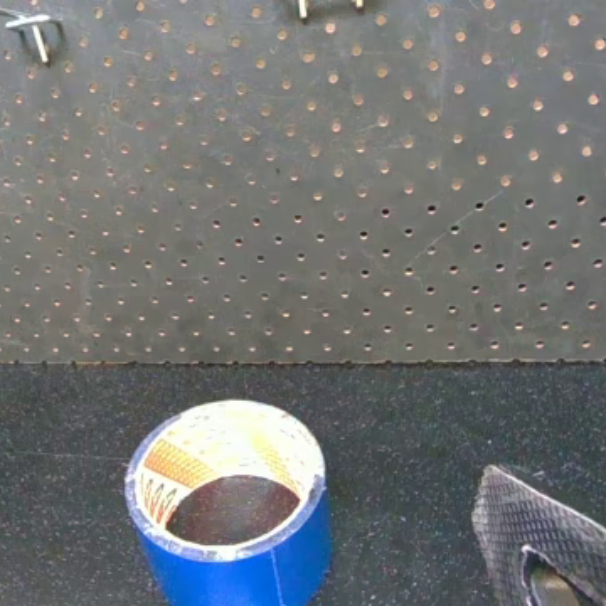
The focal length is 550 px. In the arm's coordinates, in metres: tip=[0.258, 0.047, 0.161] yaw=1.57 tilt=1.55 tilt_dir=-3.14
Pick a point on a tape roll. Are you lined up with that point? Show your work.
Tape roll: at (228, 462)
Where the gripper would land if lowered vertically: below the image
Error right in the image: about -0.022 m
Error up in the image: about 0.146 m
Image right, in the arm's axes = (cos(yaw), sin(yaw)) = (cos(1.57), sin(1.57)) = (0.001, 1.000)
Image up, in the arm's axes = (-sin(yaw), cos(yaw)) = (-1.000, 0.001)
Move = error right * image right + error up * image up = -0.022 * (0.001, 1.000) + 0.146 * (-1.000, 0.001) = (-0.146, -0.022) m
New position = tip + move = (0.258, 0.047) + (-0.146, -0.022) = (0.112, 0.025) m
Distance to move = sqrt((-0.146)^2 + (-0.022)^2) = 0.148 m
Lined up (within 0.02 m)? 0.148 >= 0.02, so no
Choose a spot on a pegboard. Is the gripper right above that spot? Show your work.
Pegboard: at (406, 182)
Where the gripper would land if lowered vertically: below the image
Error right in the image: about 0.095 m
Error up in the image: about 0.235 m
Image right, in the arm's axes = (cos(yaw), sin(yaw)) = (cos(1.57), sin(1.57)) = (0.001, 1.000)
Image up, in the arm's axes = (-sin(yaw), cos(yaw)) = (-1.000, 0.001)
Move = error right * image right + error up * image up = 0.095 * (0.001, 1.000) + 0.235 * (-1.000, 0.001) = (-0.235, 0.095) m
New position = tip + move = (0.258, 0.047) + (-0.235, 0.095) = (0.023, 0.142) m
Distance to move = sqrt((-0.235)^2 + 0.095^2) = 0.253 m
Lined up (within 0.02 m)? 0.253 >= 0.02, so no
